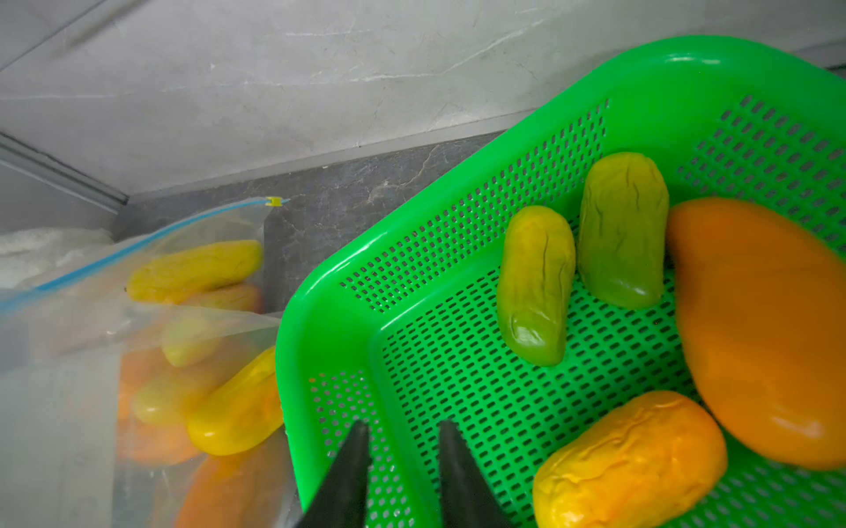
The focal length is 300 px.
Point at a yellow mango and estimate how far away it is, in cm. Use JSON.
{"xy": [236, 419], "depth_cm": 24.3}
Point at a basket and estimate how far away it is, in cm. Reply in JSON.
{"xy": [398, 356], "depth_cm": 29.0}
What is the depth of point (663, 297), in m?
0.225
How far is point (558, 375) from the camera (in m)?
0.236
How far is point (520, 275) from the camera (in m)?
0.226
